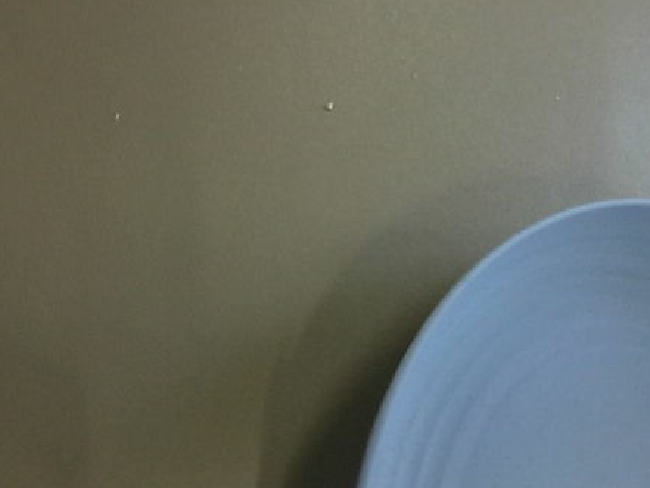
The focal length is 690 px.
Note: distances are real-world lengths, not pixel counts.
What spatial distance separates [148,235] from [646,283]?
17.1 centimetres

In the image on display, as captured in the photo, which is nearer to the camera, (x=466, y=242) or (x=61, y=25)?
(x=61, y=25)

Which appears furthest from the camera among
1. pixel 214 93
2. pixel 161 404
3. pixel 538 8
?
pixel 538 8

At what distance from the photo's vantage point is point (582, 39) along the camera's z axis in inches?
10.52

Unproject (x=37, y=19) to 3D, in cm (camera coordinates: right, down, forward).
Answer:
(-8.1, -6.3, 19.3)

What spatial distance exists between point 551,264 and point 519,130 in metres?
0.055

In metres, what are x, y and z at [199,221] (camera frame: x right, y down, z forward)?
(-0.036, -0.006, 0.199)

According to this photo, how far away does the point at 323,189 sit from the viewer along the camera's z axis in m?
0.216

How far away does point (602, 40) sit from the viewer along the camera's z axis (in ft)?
0.888

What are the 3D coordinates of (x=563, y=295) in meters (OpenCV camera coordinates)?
(0.080, 0.017, 0.229)

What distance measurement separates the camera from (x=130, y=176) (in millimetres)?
195

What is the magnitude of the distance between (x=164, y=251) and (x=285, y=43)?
0.079 m

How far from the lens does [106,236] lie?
190 mm

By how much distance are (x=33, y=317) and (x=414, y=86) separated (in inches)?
5.55

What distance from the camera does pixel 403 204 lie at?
22.5 centimetres

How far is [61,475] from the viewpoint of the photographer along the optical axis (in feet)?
0.575

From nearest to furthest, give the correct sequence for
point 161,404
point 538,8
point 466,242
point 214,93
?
1. point 161,404
2. point 214,93
3. point 466,242
4. point 538,8

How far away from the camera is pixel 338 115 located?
222mm

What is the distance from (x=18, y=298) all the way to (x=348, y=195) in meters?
0.100

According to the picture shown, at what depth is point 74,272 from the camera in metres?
0.185

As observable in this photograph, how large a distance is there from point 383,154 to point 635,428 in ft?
0.421

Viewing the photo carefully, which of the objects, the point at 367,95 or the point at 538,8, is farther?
the point at 538,8

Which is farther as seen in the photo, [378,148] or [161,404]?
[378,148]
